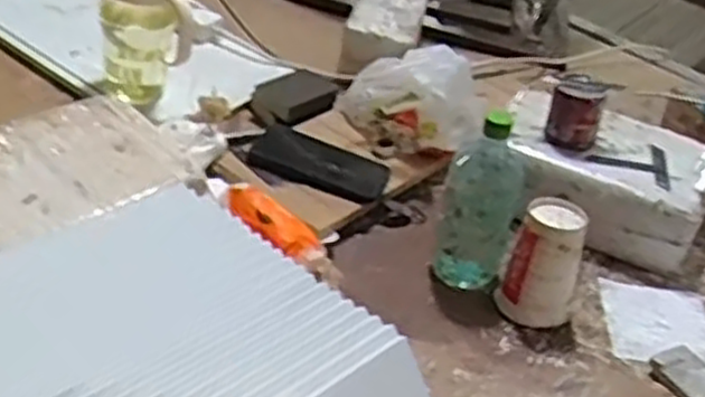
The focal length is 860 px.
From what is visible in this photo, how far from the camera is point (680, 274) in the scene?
40.29 inches

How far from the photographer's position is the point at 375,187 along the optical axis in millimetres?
1001

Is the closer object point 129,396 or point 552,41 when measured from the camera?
point 129,396

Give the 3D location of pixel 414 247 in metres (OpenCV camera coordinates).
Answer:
(0.075, 0.059, 1.038)

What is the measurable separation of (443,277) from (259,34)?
69.3 cm

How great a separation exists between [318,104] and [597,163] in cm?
40.6

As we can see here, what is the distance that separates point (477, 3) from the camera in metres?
1.519

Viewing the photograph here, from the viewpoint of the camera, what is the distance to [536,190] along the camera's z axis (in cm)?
106.1

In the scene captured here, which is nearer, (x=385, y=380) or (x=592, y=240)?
(x=385, y=380)

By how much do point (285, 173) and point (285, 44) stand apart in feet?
1.635

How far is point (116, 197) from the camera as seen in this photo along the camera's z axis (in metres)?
0.879

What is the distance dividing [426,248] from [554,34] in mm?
633

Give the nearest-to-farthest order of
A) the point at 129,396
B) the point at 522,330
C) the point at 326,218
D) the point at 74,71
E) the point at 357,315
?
the point at 129,396 < the point at 357,315 < the point at 522,330 < the point at 326,218 < the point at 74,71

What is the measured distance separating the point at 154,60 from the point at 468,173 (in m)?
0.487

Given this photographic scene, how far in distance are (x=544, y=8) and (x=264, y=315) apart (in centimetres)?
94.7

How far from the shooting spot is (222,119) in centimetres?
109.2

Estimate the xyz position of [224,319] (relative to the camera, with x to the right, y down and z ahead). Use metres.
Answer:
(-0.115, 0.108, 0.768)

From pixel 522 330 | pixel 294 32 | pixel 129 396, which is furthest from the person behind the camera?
pixel 294 32

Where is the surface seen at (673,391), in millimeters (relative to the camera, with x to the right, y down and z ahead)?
(319, 193, 855)

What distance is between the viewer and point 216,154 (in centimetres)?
105.8

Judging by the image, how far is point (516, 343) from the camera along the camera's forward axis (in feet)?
2.964

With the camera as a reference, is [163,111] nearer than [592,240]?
No

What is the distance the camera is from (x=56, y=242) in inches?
31.97
